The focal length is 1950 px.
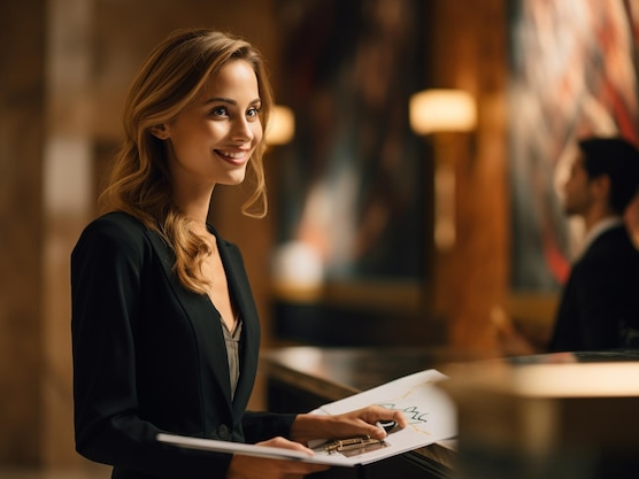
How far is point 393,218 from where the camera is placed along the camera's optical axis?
17.9 m

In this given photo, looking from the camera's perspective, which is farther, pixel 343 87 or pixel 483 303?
pixel 343 87

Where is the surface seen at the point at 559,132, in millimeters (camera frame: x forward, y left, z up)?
(13026, -1597, 713)

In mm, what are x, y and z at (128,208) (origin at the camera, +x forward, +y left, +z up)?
(4641, 455, 74)

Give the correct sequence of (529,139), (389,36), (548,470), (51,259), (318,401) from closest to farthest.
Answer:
(548,470)
(318,401)
(529,139)
(389,36)
(51,259)

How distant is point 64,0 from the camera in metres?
22.9

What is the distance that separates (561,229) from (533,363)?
924cm

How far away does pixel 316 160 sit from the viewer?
71.6ft

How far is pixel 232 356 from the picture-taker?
4.74m

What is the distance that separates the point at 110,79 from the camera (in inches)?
920

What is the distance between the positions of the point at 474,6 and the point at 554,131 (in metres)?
3.16

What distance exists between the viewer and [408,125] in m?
17.4

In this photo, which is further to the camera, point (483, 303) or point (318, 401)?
point (483, 303)

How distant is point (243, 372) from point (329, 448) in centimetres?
28

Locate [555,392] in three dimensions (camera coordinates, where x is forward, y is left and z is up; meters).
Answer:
(2.84, -0.34, -0.22)

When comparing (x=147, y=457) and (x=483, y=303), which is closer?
(x=147, y=457)

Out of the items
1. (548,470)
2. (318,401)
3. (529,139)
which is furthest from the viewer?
(529,139)

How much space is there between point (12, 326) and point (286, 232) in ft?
11.5

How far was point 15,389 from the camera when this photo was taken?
23.6 metres

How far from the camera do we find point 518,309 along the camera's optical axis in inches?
554

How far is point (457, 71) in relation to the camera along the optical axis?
53.5 ft

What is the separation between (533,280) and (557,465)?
11.1m

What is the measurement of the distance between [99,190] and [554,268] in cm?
1123
